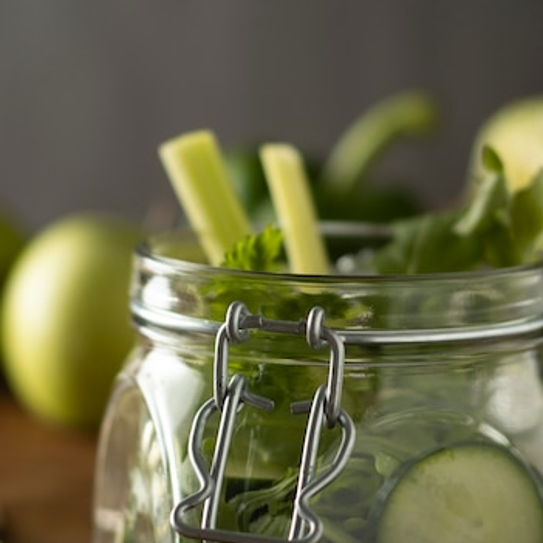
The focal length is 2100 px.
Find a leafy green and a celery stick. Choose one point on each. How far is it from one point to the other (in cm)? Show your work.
Leafy green: pixel (474, 228), depth ~ 48.3 cm
Celery stick: pixel (204, 191), depth ~ 50.0 cm
Gap in the image plane ~ 6.3 cm
Depth gap = 50.0 - 48.3 = 1.7 cm
Straight-line distance = sqrt(gap in the image plane**2 + depth gap**2) = sqrt(6.3**2 + 1.7**2) = 6.5 cm
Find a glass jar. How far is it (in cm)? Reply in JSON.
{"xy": [345, 474], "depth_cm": 43.4}
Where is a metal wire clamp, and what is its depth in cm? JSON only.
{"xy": [310, 450], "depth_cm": 41.9}
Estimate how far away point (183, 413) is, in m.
0.452
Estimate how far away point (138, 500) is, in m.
0.471
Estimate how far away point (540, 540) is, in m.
0.443
